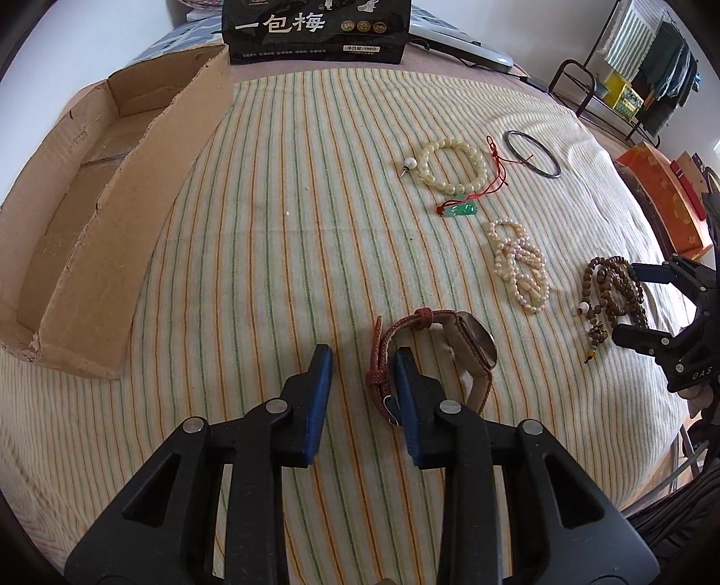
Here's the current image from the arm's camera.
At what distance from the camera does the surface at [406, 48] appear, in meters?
0.319 m

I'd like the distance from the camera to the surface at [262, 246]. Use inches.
5.5 in

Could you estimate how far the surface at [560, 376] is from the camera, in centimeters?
12.9 cm

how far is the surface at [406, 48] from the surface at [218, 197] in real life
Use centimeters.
39.6 cm

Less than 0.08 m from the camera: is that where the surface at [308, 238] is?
nope

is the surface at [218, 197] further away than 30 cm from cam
nope

